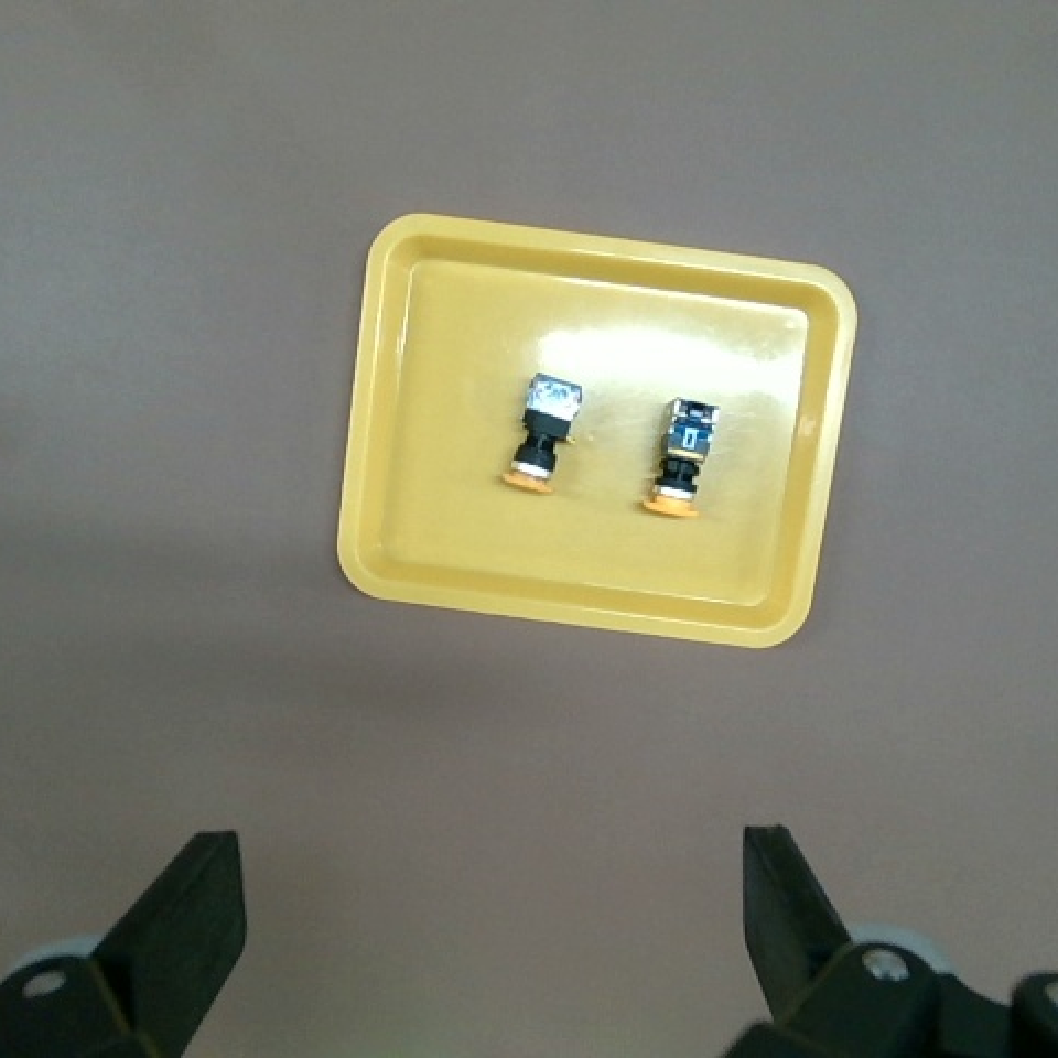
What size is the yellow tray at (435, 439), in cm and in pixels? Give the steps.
True span ~ 33.3 cm
Opposite edges: (353, 400), (834, 463)
Span in the image = sqrt((834 - 353)**2 + (463 - 400)**2) = 485 px
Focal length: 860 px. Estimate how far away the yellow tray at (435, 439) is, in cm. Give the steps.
Distance = focal length * true span / span in the image = 860 * 33.3 / 485 = 59.0 cm
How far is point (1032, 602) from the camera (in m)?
0.61
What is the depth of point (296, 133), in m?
0.59
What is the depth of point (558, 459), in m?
0.61
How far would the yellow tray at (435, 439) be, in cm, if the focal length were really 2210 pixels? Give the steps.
Distance = focal length * true span / span in the image = 2210 * 33.3 / 485 = 151.7 cm
